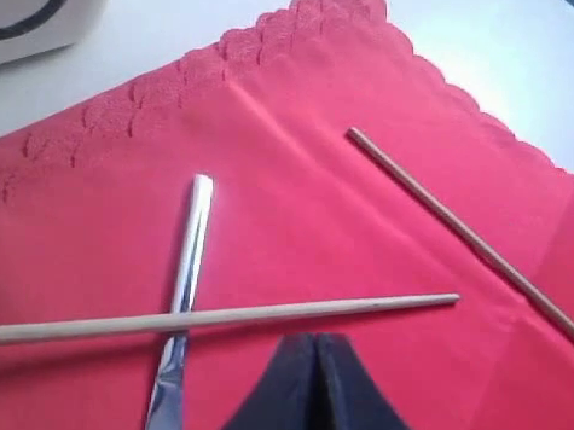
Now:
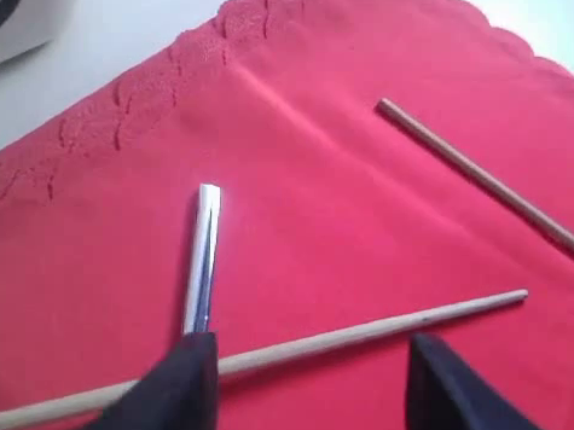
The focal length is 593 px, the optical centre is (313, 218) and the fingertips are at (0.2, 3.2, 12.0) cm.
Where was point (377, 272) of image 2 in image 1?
[338, 264]
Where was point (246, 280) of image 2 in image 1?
[229, 256]
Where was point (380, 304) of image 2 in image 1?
[338, 289]
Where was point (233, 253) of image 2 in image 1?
[220, 232]
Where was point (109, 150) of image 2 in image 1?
[123, 136]
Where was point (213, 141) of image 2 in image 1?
[209, 141]
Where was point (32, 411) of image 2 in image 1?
[53, 327]
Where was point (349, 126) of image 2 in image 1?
[323, 145]
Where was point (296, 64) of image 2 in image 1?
[283, 89]
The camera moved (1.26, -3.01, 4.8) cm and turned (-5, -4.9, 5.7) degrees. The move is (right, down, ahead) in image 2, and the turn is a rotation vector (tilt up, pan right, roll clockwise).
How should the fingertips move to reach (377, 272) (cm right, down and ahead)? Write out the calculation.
Match in image 1: (338, 264)
Lens distortion: small
Without the rotation = (338, 264) rotated by (5, 4.9, -5.7) degrees = (391, 207)
Disparity in y = 207 − 272 = -65 px
Pixels from centre = 207 − 218 = -11 px
Depth = (focal length × move down − pixels from centre × move ahead) / disparity = (593 × (-3.01) − (-11) × 4.8) / (-65) = (-1784.93 − (-52.8)) / (-65) = -1732.13 / (-65) = 26.6 cm
Right of the camera = (x − centre x) × depth / focal length = (377 − 313) × 26.6 / 593 = 2.9 cm
Down from the camera = (y − centre y) × depth / focal length = (272 − 218) × 26.6 / 593 = 2.4 cm
Offset = (right, down, depth) − fingertips = (2.9, 2.4, 26.6) − (0.2, 3.2, 12.0) = (2.7, -0.8, 14.6) cm
Between the fingers? no
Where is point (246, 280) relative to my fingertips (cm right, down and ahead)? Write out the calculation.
Match in image 1: (229, 256)
Lens distortion: small
Without the rotation = (229, 256) rotated by (5, 4.9, -5.7) degrees = (282, 210)
Disparity in y = 210 − 280 = -70 px
Pixels from centre = 210 − 218 = -8 px
Depth = (focal length × move down − pixels from centre × move ahead) / disparity = (593 × (-3.01) − (-8) × 4.8) / (-70) = (-1784.93 − (-38.4)) / (-70) = -1746.53 / (-70) = 25.0 cm
Right of the camera = (x − centre x) × depth / focal length = (246 − 313) × 25.0 / 593 = -2.8 cm
Down from the camera = (y − centre y) × depth / focal length = (280 − 218) × 25.0 / 593 = 2.6 cm
Offset = (right, down, depth) − fingertips = (-2.8, 2.6, 25.0) − (0.2, 3.2, 12.0) = (-3.0, -0.6, 13.0) cm
Between the fingers? no
